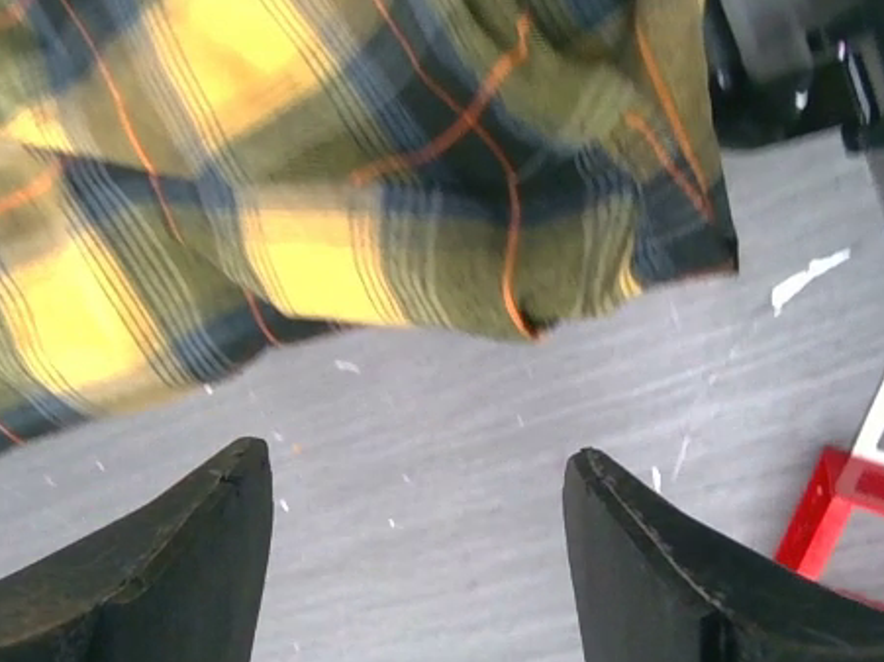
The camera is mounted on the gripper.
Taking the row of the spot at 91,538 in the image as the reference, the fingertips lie above it.
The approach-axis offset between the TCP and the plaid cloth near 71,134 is 0.173 metres.
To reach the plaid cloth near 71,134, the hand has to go left.
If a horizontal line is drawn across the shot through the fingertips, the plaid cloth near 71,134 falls above it.
